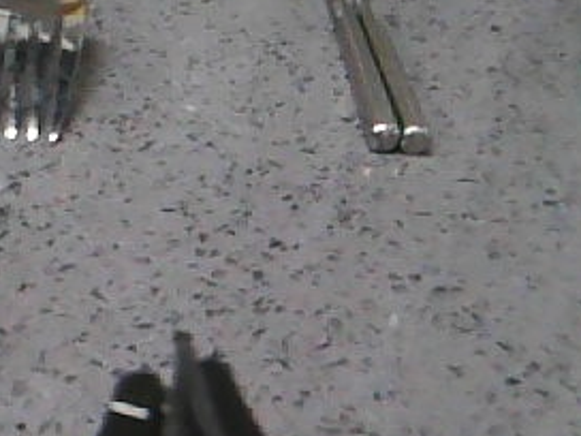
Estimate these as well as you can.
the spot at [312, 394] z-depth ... 18.6 cm
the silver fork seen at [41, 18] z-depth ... 24.6 cm
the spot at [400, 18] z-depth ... 30.3 cm
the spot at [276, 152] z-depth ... 24.1 cm
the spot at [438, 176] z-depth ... 24.4 cm
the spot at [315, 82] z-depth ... 26.9 cm
